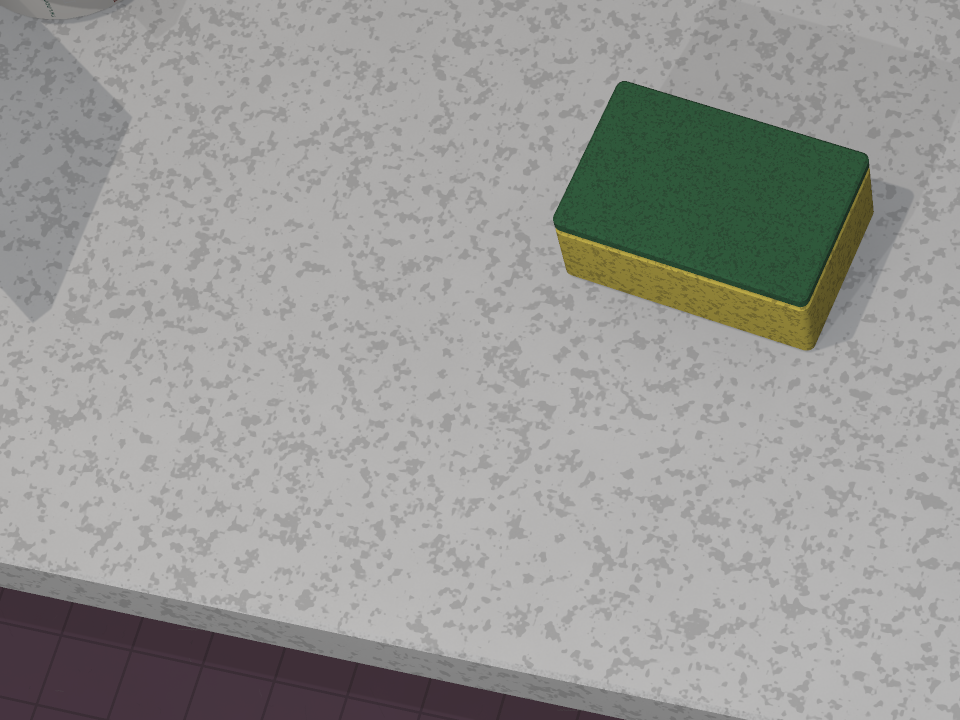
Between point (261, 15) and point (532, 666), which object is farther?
point (261, 15)

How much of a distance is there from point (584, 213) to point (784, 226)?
0.235ft

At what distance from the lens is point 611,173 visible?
1.221 m

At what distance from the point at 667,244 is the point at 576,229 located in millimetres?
34

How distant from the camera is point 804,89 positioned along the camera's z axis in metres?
1.272

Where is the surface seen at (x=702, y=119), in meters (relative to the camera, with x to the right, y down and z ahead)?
(0.080, -0.086, 1.226)

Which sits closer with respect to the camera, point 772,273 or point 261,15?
point 772,273

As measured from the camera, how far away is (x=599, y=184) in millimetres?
1220

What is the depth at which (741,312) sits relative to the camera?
1215 mm

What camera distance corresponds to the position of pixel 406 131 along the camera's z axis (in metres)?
1.290

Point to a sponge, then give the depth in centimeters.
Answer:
(715, 214), 120.7 centimeters

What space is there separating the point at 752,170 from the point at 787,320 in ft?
0.182

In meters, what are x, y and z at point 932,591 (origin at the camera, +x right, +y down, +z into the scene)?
(0.156, 0.080, 1.173)

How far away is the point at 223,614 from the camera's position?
1.217 m

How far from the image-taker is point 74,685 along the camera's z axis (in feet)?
7.225

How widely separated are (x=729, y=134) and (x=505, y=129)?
0.101 metres

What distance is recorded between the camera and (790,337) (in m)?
1.216
